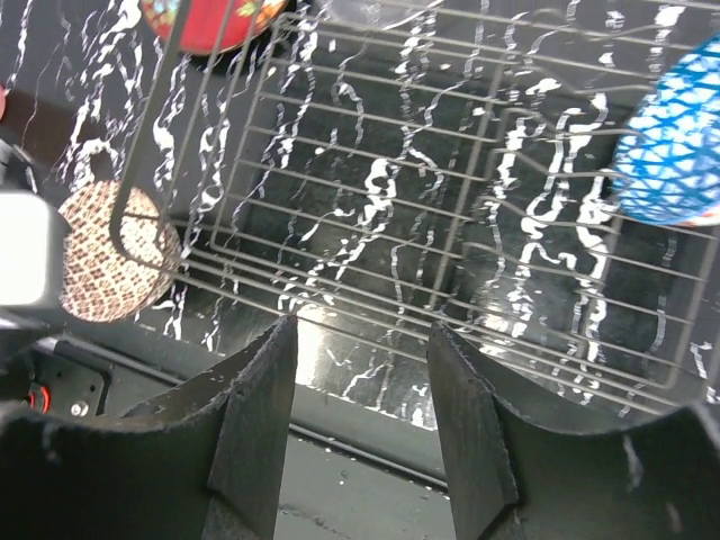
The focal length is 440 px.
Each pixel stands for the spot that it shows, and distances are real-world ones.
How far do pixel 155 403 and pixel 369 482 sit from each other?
310 millimetres

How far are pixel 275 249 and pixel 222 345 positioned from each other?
9.8cm

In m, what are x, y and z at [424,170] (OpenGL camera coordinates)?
(0.049, 0.086, -0.362)

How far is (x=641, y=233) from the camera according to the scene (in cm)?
32.5

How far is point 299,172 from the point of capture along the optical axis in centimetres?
38.5

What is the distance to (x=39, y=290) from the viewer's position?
16.2cm

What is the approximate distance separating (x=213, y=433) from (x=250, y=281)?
12.97 inches

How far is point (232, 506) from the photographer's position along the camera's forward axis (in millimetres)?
80

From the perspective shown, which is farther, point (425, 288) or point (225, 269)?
point (225, 269)

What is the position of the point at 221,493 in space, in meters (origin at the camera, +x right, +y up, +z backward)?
(-0.024, -0.037, -0.074)

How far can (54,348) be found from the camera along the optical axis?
16.69 inches

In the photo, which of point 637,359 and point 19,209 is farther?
point 637,359

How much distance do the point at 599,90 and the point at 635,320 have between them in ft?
0.582

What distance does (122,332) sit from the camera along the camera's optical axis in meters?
0.416

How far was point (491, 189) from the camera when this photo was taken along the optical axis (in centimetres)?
35.0

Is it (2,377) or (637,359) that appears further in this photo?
(2,377)

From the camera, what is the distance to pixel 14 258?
0.521 feet
